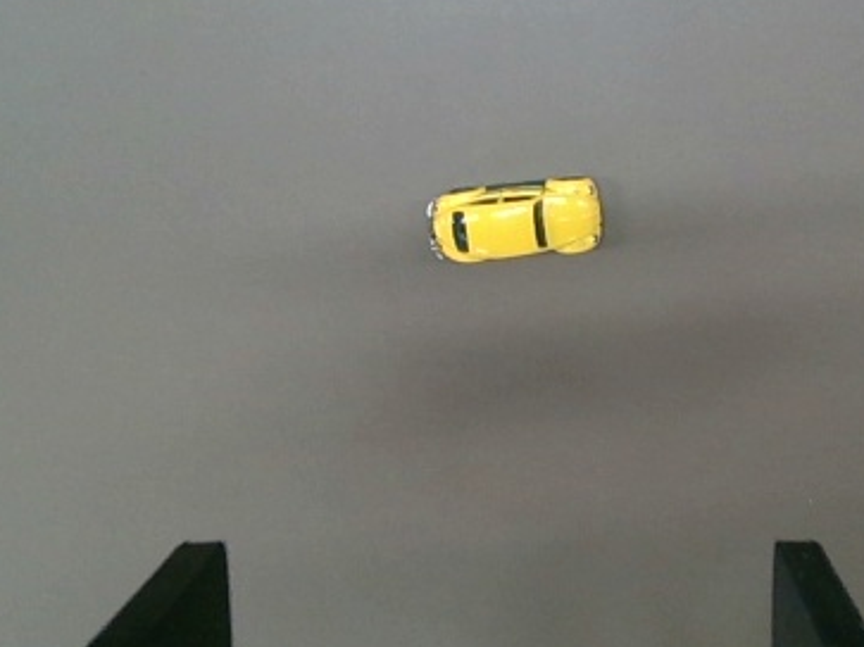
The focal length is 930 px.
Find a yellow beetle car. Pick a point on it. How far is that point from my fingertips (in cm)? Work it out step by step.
Where the fingertips would meet: at (504, 556), depth ≈ 16.4 cm
Yellow beetle car: at (515, 222), depth ≈ 56.8 cm
Ahead = object depth − fingertip depth = 56.8 − 16.4 = 40.4 cm
Right of the fingertips ≈ -1.8 cm
Down from the fingertips ≈ -5.3 cm
Distance = √(ahead² + right² + down²) = √(40.4² + (-1.8)² + (-5.3)²) = 40.8 cm
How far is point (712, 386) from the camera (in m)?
0.619
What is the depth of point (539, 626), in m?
0.654
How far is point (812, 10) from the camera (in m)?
0.571
